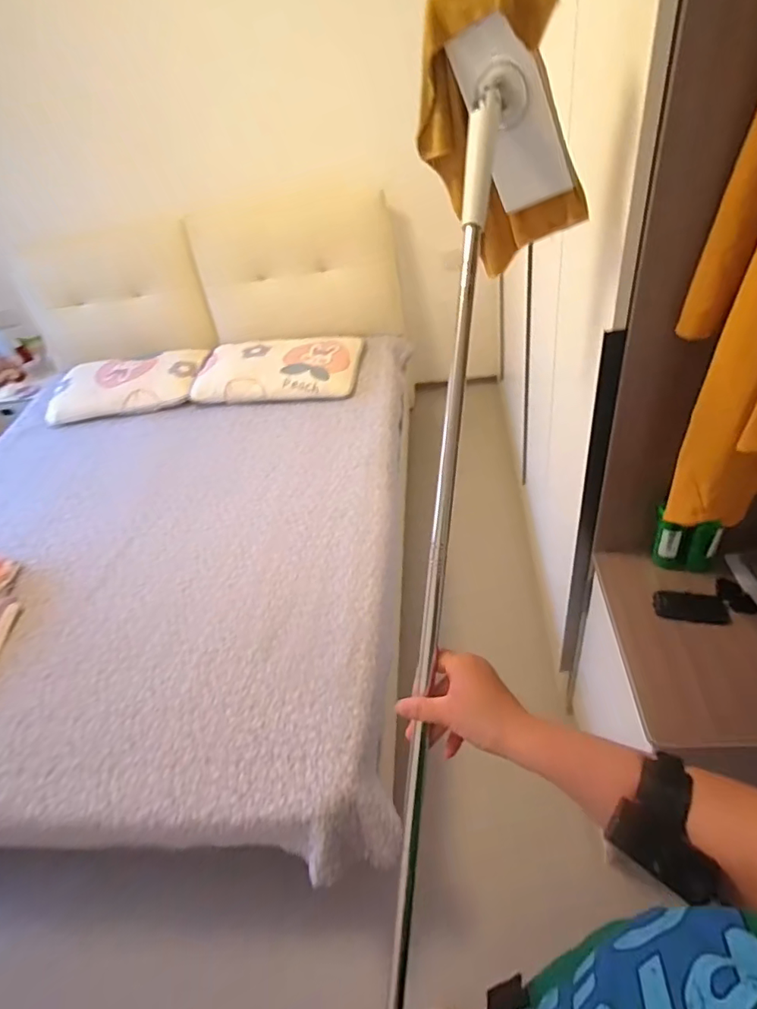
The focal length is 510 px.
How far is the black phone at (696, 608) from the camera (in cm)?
89.6
